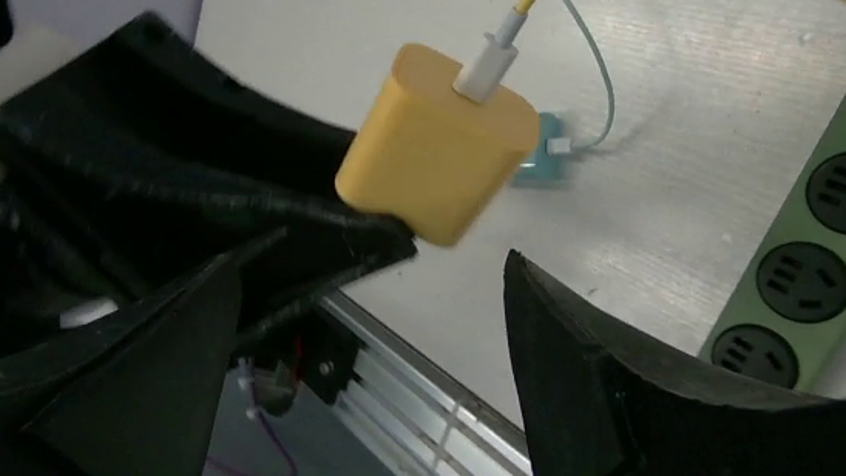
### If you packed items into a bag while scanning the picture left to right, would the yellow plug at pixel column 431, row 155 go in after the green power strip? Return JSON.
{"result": "no"}

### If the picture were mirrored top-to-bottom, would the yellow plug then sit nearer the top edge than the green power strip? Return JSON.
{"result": "no"}

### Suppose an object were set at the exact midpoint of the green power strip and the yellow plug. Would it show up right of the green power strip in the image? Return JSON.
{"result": "no"}

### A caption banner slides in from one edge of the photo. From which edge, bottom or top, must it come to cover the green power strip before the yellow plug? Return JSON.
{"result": "bottom"}

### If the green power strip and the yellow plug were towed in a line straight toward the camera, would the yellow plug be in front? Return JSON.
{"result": "yes"}

